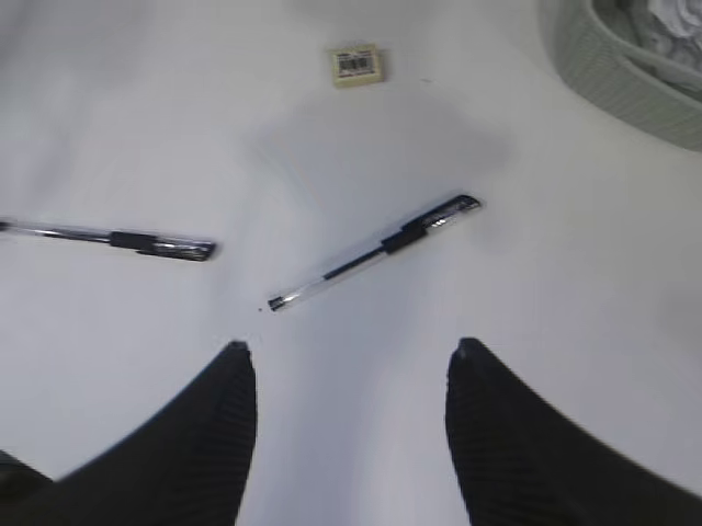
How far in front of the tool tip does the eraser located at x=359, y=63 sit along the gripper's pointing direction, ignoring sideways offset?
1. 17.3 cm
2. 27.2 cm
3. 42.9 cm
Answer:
2
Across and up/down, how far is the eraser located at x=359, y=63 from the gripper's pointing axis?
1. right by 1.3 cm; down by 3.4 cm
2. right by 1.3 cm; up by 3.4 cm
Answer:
2
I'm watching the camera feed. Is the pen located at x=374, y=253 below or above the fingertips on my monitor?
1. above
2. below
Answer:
1
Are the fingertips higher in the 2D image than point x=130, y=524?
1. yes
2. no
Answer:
1
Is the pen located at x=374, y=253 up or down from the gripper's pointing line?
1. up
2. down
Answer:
2
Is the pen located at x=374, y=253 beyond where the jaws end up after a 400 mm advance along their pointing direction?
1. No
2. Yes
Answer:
1
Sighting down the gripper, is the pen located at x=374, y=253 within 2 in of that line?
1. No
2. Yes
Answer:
1
